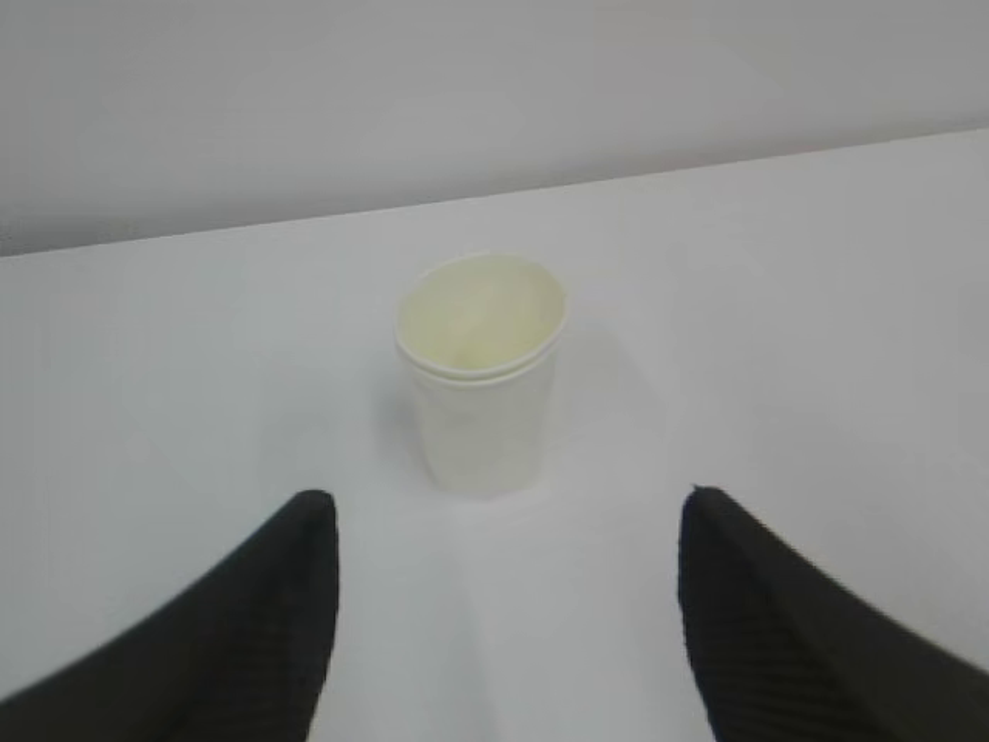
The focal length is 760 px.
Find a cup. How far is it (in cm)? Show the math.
Position in the image: (482, 320)
Edges: (481, 255), (481, 492)
Size in pixels = 492 - 255 = 237 px
Actual size: about 9.7 cm
Depth = focal length * actual size / size in pixels = 760 * 9.7 / 237 = 31.1 cm
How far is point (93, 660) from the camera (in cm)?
7.5
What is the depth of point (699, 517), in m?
0.107
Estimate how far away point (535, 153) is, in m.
0.538
